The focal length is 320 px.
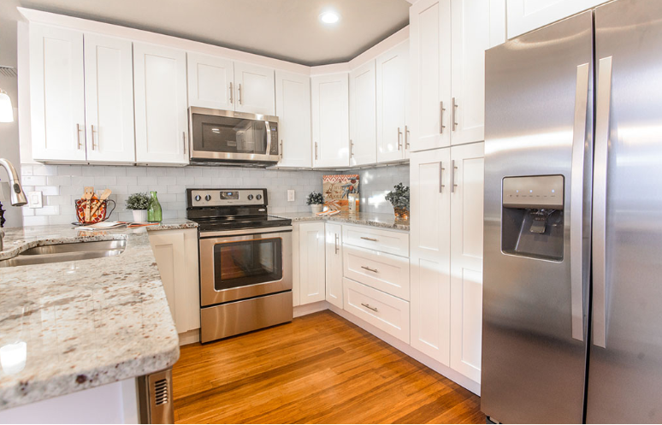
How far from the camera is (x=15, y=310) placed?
626 mm

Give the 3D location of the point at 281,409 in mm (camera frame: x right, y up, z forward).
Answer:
(-259, -1036, 1699)

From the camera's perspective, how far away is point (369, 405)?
1.71m

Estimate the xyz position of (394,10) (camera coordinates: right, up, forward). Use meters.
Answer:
(0.45, 1.41, 2.26)

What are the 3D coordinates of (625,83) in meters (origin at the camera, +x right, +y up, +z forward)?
(0.96, 0.42, 1.05)

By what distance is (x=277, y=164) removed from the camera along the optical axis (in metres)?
3.03

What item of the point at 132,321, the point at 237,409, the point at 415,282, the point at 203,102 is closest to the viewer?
the point at 132,321

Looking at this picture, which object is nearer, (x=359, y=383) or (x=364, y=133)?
(x=359, y=383)

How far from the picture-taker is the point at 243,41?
8.89ft

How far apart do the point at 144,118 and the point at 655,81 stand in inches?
112

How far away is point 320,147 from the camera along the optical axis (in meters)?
3.14

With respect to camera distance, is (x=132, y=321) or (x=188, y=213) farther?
(x=188, y=213)

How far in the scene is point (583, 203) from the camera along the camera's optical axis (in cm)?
113

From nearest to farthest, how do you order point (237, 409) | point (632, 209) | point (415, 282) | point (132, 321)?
1. point (132, 321)
2. point (632, 209)
3. point (237, 409)
4. point (415, 282)

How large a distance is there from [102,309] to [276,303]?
219cm

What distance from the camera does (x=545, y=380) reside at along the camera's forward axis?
4.17 feet

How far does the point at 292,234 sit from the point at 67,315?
2242 millimetres

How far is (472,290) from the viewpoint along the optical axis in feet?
5.51

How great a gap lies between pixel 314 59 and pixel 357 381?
2778 mm

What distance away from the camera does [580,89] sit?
113 cm

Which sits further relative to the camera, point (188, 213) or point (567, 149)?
point (188, 213)

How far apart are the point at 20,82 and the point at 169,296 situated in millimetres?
1787

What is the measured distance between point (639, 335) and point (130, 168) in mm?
3210
